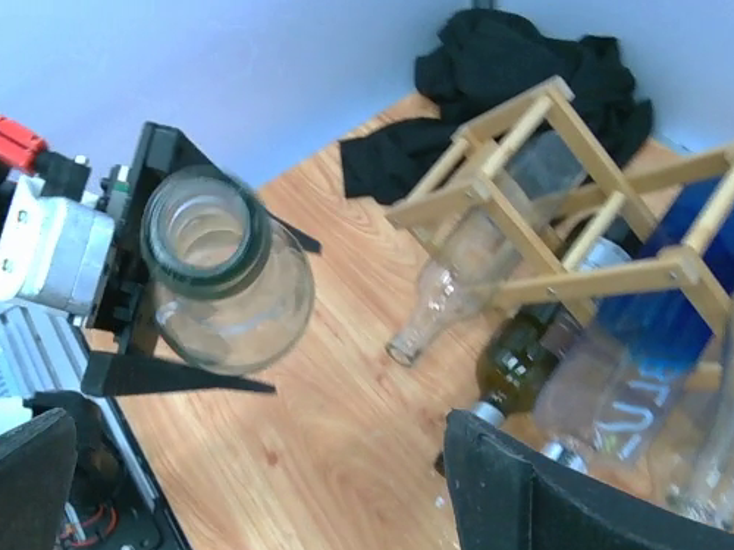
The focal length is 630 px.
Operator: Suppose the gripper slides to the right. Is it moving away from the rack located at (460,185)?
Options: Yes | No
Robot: No
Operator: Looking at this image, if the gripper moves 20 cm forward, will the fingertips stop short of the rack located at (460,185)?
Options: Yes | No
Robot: Yes
